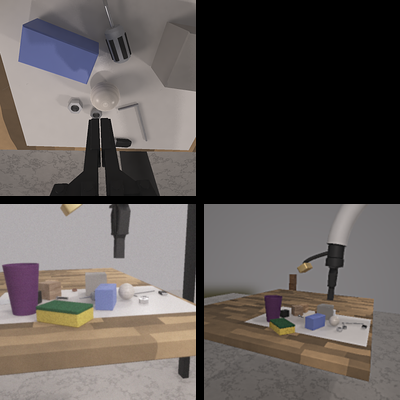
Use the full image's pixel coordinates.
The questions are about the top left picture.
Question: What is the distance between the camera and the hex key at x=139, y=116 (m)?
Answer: Maybe 0.257 m.

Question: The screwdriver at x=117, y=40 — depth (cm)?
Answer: I'd estimate 17.4 cm.

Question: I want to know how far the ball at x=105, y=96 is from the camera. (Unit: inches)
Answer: Close to 7.7 in.

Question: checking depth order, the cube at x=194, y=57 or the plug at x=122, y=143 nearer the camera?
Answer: The cube, I think.

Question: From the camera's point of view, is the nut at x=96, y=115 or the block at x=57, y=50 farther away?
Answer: Probably the nut.

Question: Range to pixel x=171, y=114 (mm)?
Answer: Estimated at 259 mm.

